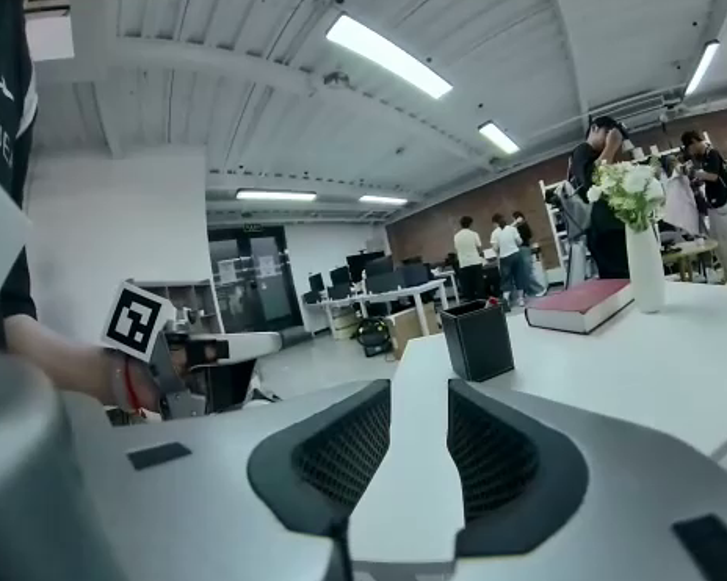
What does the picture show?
A gripper's view of a white table with a black holder, a red book and a vase of flowers, in a room with several people.
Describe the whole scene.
A gripper with dark, ridged fingers faces a white table holding a black container, a thick red book and a white vase of flowers. At the left, a person's arm is next to a device with a black and white square marker. Behind are desks with monitors, a dark door and several people standing near a brown wall, under bright ceiling lights.
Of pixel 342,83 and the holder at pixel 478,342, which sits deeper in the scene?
Pixel 342,83.
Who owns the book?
I can't tell from the photo who owns the book.
